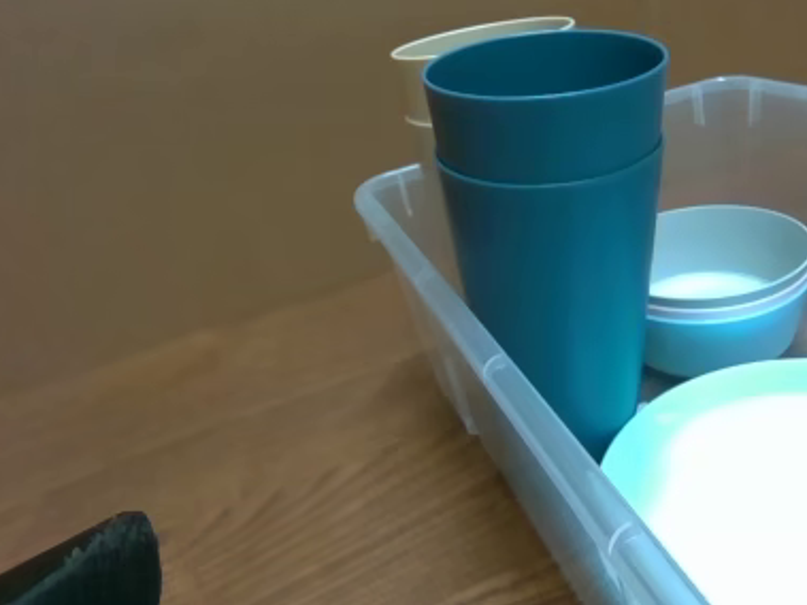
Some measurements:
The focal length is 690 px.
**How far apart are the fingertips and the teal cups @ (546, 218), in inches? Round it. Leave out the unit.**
6

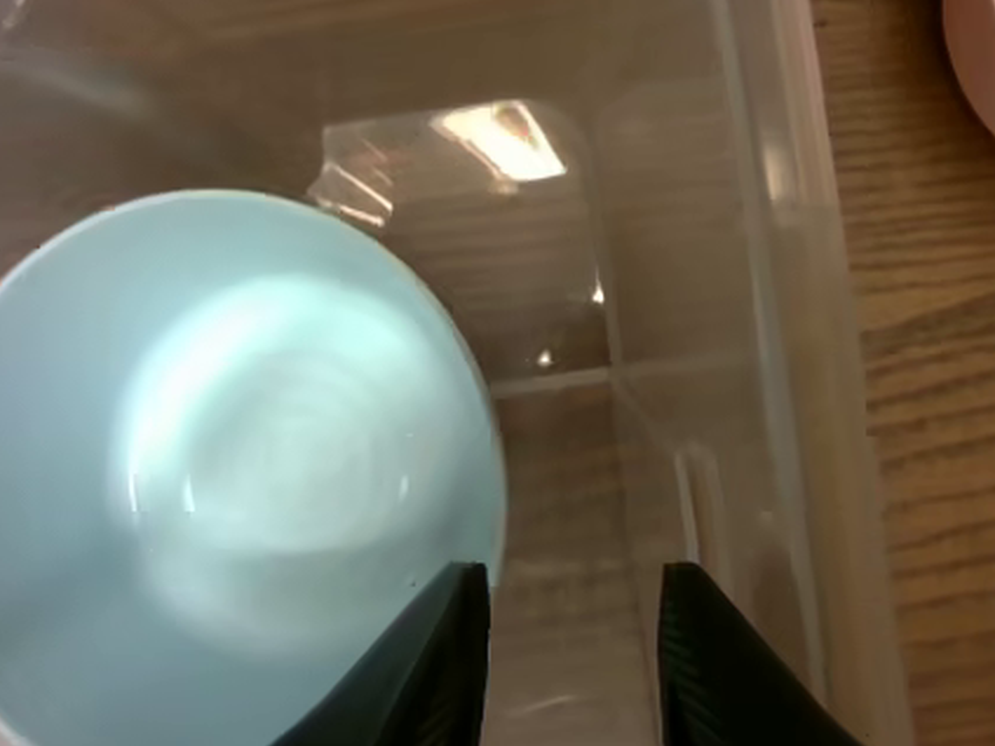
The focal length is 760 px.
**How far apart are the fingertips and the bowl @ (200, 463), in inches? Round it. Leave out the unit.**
5

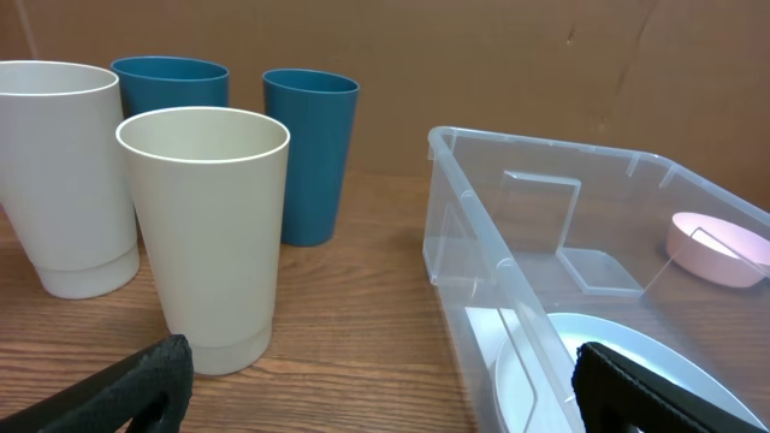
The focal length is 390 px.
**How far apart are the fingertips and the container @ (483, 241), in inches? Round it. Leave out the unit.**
6

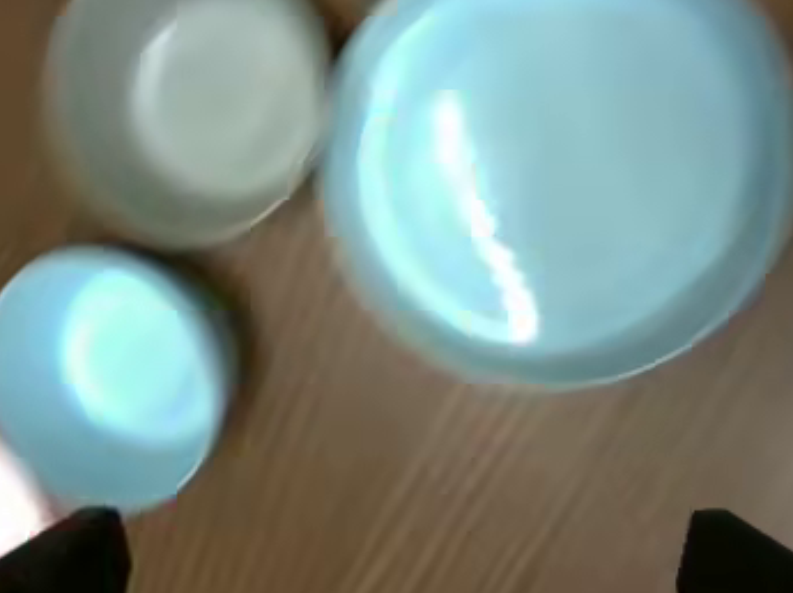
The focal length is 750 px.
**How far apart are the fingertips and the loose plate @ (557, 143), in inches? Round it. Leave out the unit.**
10

